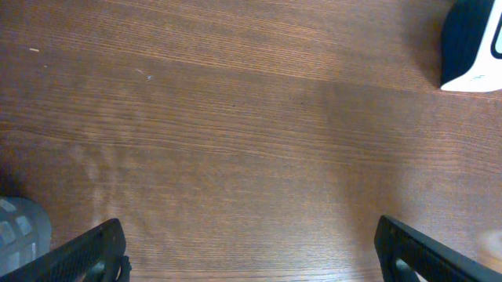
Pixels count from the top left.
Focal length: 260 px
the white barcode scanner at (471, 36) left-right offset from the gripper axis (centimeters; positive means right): +26
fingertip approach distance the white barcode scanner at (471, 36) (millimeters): 251
